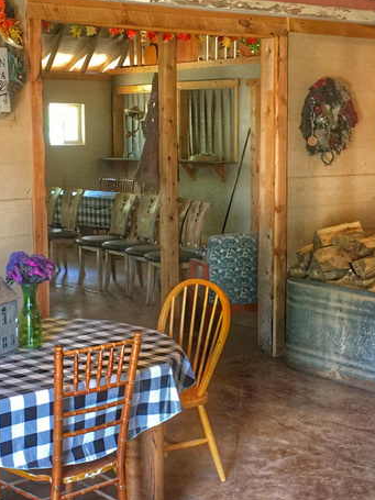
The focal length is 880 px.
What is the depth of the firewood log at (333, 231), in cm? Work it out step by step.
Edges: (313, 240), (362, 228)
Actual span ~ 35.8 cm
Span in the image = sqrt((362 - 313)**2 + (240 - 228)**2) = 50 px
Depth = focal length * actual span / span in the image = 880 * 35.8 / 50 = 630.1 cm
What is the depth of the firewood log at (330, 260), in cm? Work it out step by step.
Edges: (310, 261), (351, 261)
Actual span ~ 27.3 cm
Span in the image = 351 - 310 = 41 px
Depth = focal length * actual span / span in the image = 880 * 27.3 / 41 = 586.0 cm
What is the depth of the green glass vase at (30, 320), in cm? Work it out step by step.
Edges: (27, 283), (31, 348)
Actual span ~ 26.6 cm
Span in the image = sqrt((31 - 27)**2 + (348 - 283)**2) = 65 px
Depth = focal length * actual span / span in the image = 880 * 26.6 / 65 = 360.1 cm
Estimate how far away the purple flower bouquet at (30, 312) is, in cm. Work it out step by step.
Edges: (38, 253), (21, 349)
Actual span ~ 39.7 cm
Span in the image = sqrt((38 - 21)**2 + (349 - 253)**2) = 97 px
Depth = focal length * actual span / span in the image = 880 * 39.7 / 97 = 360.2 cm
